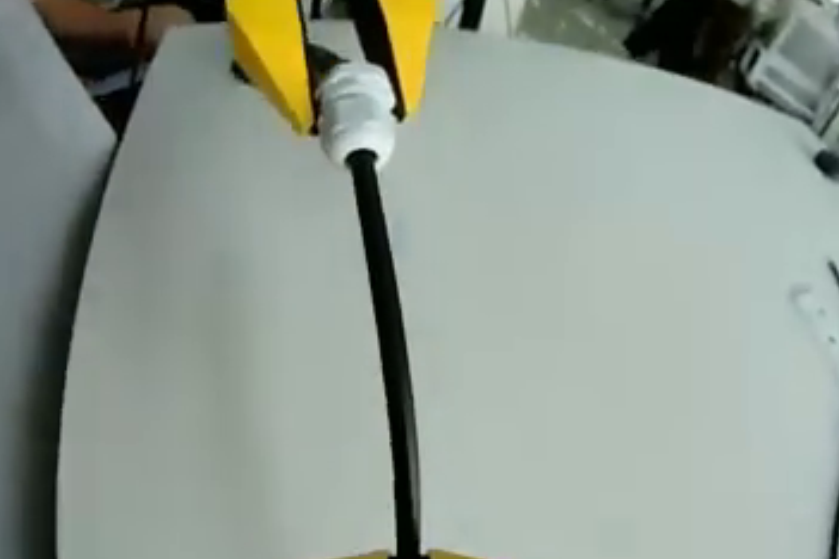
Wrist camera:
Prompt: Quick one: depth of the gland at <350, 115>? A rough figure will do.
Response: 12 cm or so.

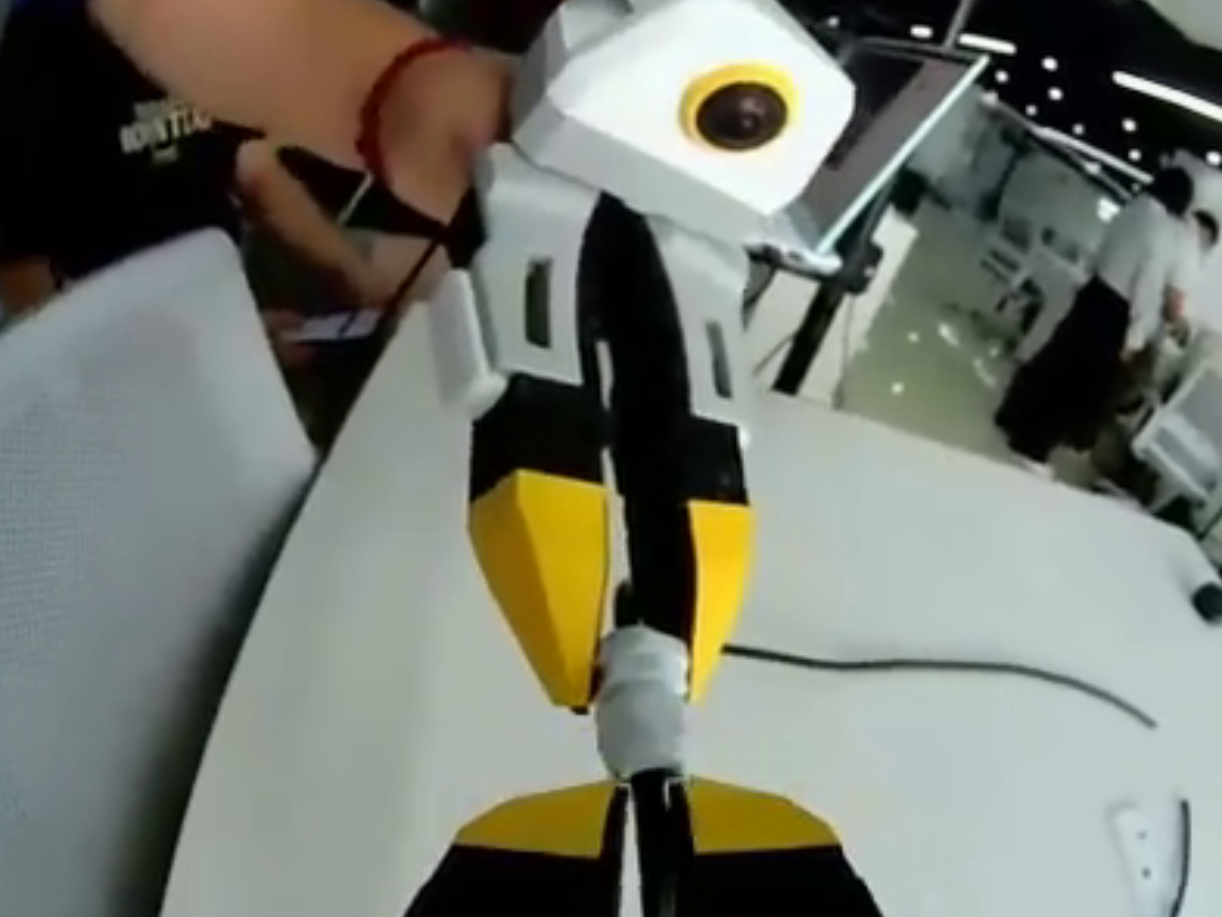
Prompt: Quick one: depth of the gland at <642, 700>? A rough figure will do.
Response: 12 cm or so.

